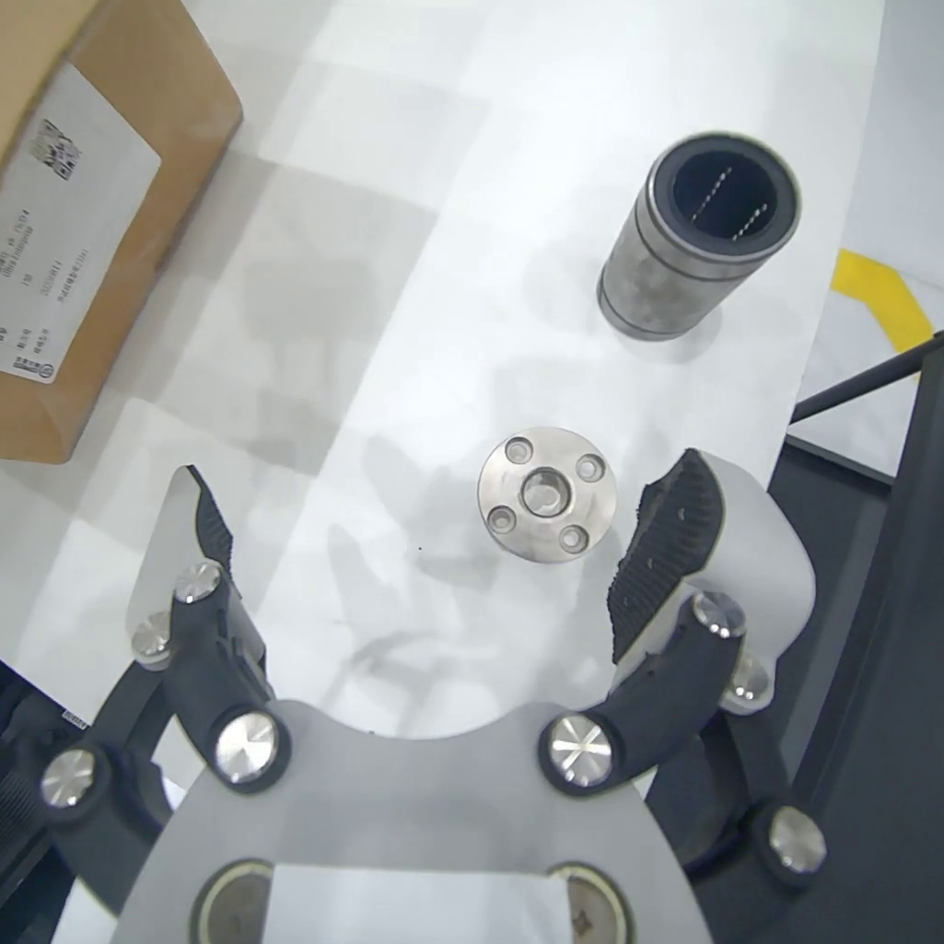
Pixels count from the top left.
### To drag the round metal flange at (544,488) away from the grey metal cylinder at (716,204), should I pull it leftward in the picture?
Yes.

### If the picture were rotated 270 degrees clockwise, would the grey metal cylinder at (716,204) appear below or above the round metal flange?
Above.

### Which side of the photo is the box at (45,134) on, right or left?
Left.

